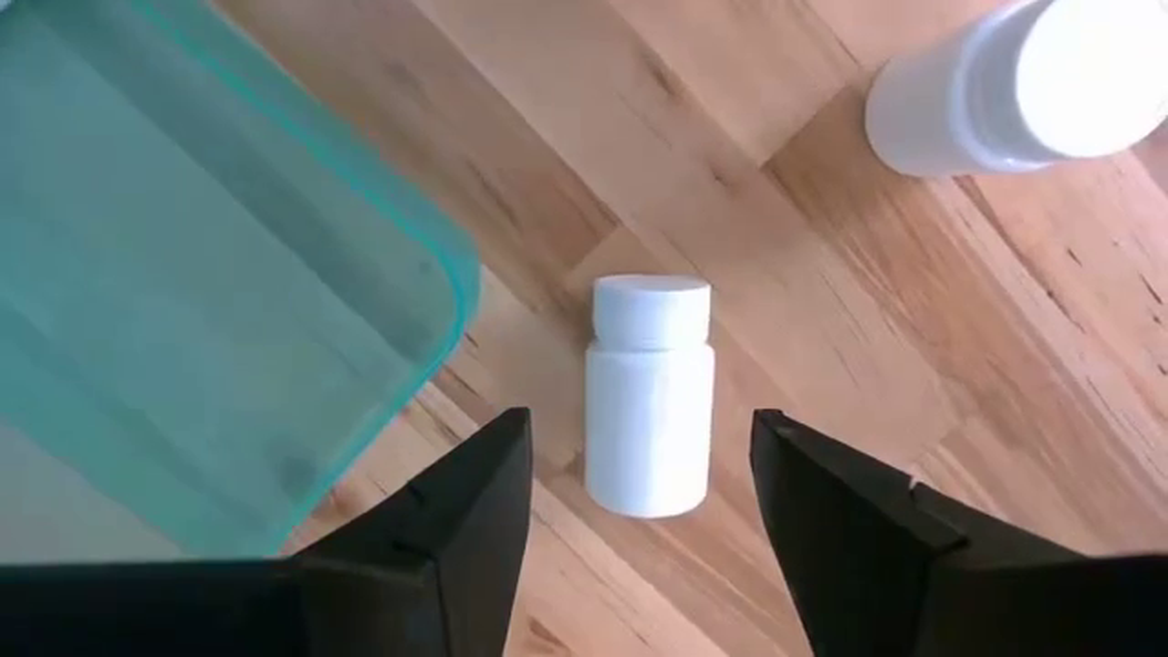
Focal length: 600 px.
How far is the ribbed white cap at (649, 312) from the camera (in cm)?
17.7
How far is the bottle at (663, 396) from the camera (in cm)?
18.6
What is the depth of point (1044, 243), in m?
0.20
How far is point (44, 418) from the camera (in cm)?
22.1
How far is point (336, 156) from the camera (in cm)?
19.8
